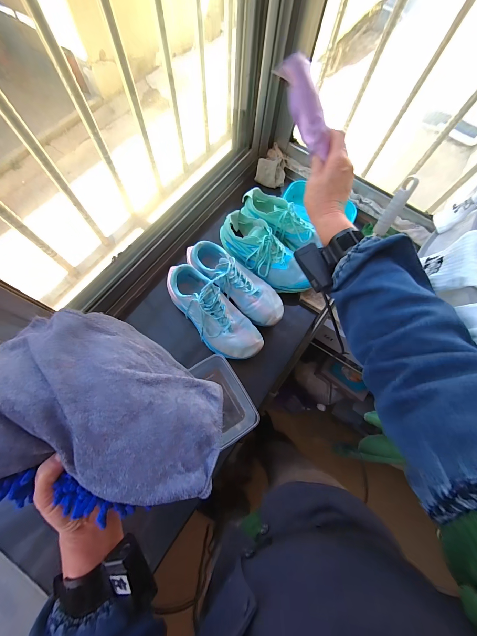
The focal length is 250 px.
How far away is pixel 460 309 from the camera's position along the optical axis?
27.8cm

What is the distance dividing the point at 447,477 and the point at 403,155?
2.941 ft

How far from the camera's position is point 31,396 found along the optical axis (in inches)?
8.96

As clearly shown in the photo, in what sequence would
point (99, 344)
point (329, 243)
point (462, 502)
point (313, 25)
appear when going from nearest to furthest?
point (462, 502)
point (99, 344)
point (329, 243)
point (313, 25)

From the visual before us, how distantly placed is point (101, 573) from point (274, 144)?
1017mm

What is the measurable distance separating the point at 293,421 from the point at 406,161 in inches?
55.34

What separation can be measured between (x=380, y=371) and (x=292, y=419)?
144.5cm

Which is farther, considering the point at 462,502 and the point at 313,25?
the point at 313,25

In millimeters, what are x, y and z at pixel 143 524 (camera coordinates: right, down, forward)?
(-186, 403, 481)

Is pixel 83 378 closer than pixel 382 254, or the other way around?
pixel 83 378

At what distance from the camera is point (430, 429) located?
0.197 meters

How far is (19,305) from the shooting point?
0.446 m

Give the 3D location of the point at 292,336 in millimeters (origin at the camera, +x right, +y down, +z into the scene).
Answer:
(134, 45, 611)

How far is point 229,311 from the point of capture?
56.6cm

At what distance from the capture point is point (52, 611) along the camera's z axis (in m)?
0.266

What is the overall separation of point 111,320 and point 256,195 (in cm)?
52.3

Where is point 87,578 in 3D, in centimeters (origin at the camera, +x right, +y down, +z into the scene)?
(-16.0, 27.5, 26.1)

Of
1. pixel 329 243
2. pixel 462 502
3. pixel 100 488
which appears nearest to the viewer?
pixel 462 502

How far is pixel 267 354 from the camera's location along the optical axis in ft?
2.000

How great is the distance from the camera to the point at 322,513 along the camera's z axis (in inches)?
14.77

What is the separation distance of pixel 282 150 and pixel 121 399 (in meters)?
0.871

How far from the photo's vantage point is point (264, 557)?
26.5cm

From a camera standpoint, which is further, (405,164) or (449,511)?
(405,164)
